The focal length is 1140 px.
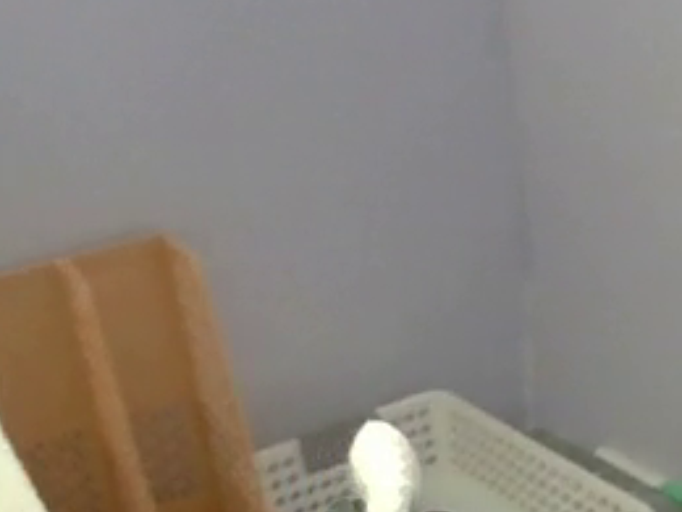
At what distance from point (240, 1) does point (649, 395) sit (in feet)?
1.509

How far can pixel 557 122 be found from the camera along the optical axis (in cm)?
98.5

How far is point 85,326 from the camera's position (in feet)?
2.768

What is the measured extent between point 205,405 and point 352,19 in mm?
333

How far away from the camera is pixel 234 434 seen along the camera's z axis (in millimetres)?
847

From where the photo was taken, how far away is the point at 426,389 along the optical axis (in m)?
1.070

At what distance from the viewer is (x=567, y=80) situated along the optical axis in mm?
961

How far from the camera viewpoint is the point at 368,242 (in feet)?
3.302

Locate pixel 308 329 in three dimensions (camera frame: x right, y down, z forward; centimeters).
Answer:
(-2.7, 6.6, 99.9)

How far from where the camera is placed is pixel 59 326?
87.1cm

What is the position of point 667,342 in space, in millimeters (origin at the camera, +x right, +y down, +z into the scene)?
(269, 71, 914)

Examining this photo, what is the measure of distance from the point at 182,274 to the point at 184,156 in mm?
100

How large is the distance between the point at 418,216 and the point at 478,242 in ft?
0.234

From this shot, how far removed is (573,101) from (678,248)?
164mm

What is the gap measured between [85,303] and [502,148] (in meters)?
0.414

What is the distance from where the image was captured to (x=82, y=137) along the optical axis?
0.877 metres

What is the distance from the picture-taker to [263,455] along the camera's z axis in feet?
3.070

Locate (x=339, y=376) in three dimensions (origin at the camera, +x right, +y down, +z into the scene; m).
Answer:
(0.000, 0.110, 1.024)
